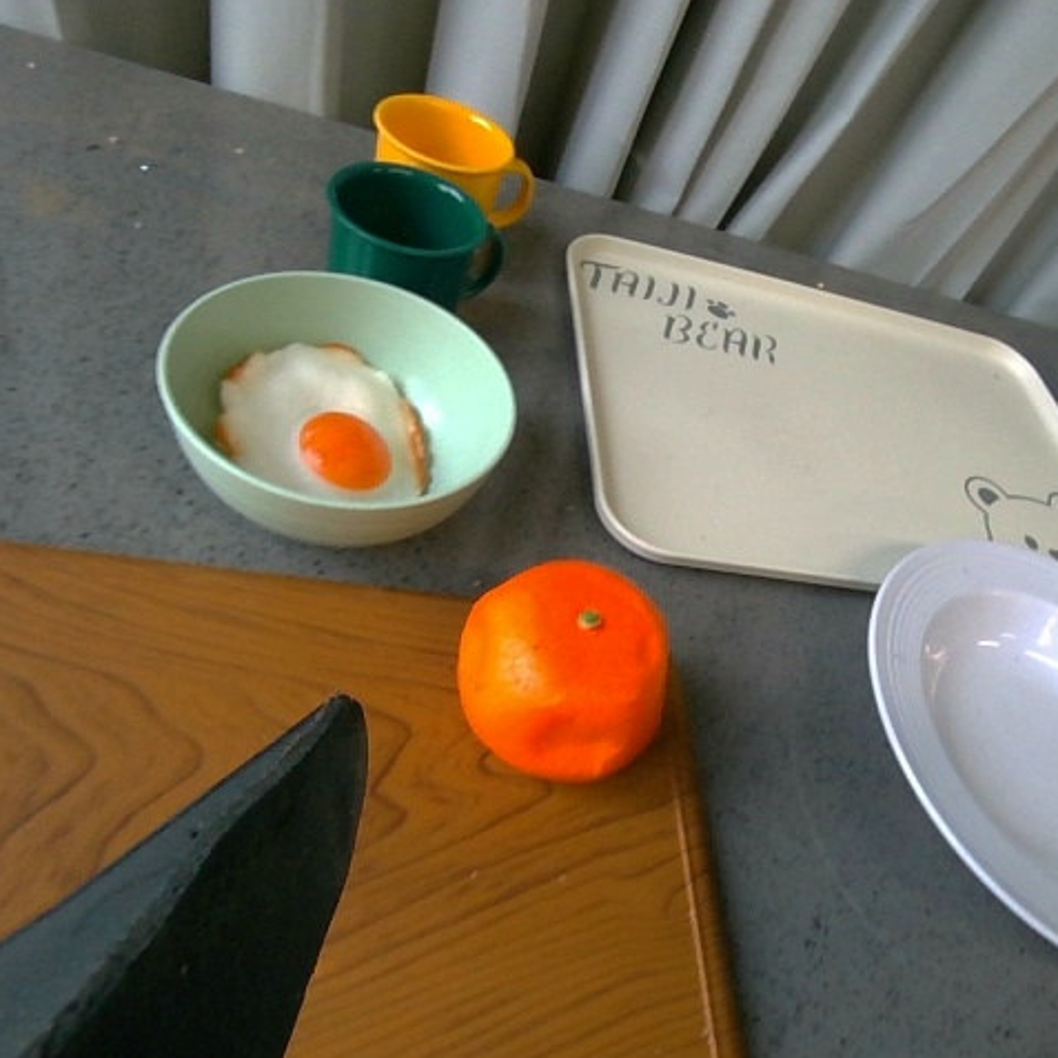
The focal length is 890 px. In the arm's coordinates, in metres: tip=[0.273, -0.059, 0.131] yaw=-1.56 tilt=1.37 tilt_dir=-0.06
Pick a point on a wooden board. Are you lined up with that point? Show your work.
Wooden board: pixel (526, 919)
Where the gripper would land, going straight down: below the image
Gap right in the image ~ 0.030 m
Gap up in the image ~ 0.064 m
Image right, in the arm's axes = (cos(yaw), sin(yaw)) = (cos(-1.56), sin(-1.56)) = (0.011, -1.000)
Image up, in the arm's axes = (-sin(yaw), cos(yaw)) = (1.000, 0.011)
Move = gap right * image right + gap up * image up = 0.030 * (0.011, -1.000) + 0.064 * (1.000, 0.011) = (0.064, -0.029) m
Target = tip + move = (0.273, -0.059) + (0.064, -0.029) = (0.337, -0.088) m
Distance to move = sqrt(0.064**2 + (-0.029)**2) = 0.070 m
Lined up (within 0.02 m)? 0.070 >= 0.02, so no
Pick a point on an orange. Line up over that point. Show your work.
Orange: pixel (564, 650)
Where the gripper would land, going straight down: below the image
Gap right in the image ~ 0.017 m
Gap up in the image ~ 0.121 m
Image right, in the arm's axes = (cos(yaw), sin(yaw)) = (cos(-1.56), sin(-1.56)) = (0.011, -1.000)
Image up, in the arm's axes = (-sin(yaw), cos(yaw)) = (1.000, 0.011)
Move = gap right * image right + gap up * image up = 0.017 * (0.011, -1.000) + 0.121 * (1.000, 0.011) = (0.121, -0.016) m
Target = tip + move = (0.273, -0.059) + (0.121, -0.016) = (0.394, -0.075) m
Distance to move = sqrt(0.121**2 + (-0.016)**2) = 0.122 m
Already lined up (within 0.02 m)? 0.122 >= 0.02, so no
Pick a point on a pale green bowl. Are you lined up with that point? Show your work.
Pale green bowl: pixel (407, 336)
Where the gripper would land, going straight down: below the image
Gap right in the image ~ -0.063 m
Gap up in the image ~ 0.289 m
Image right, in the arm's axes = (cos(yaw), sin(yaw)) = (cos(-1.56), sin(-1.56)) = (0.011, -1.000)
Image up, in the arm's axes = (-sin(yaw), cos(yaw)) = (1.000, 0.011)
Move = gap right * image right + gap up * image up = -0.063 * (0.011, -1.000) + 0.289 * (1.000, 0.011) = (0.288, 0.066) m
Target = tip + move = (0.273, -0.059) + (0.288, 0.066) = (0.561, 0.007) m
Distance to move = sqrt(0.288**2 + 0.066**2) = 0.295 m
Lined up (within 0.02 m)? 0.295 >= 0.02, so no
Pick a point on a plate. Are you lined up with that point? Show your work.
Plate: pixel (792, 431)
Where the gripper would land, going straight down: below the image
Gap right in the image ~ 0.154 m
Gap up in the image ~ 0.365 m
Image right, in the arm's axes = (cos(yaw), sin(yaw)) = (cos(-1.56), sin(-1.56)) = (0.011, -1.000)
Image up, in the arm's axes = (-sin(yaw), cos(yaw)) = (1.000, 0.011)
Move = gap right * image right + gap up * image up = 0.154 * (0.011, -1.000) + 0.365 * (1.000, 0.011) = (0.367, -0.150) m
Target = tip + move = (0.273, -0.059) + (0.367, -0.150) = (0.640, -0.209) m
Distance to move = sqrt(0.367**2 + (-0.150)**2) = 0.396 m
Lined up (within 0.02 m)? 0.396 >= 0.02, so no
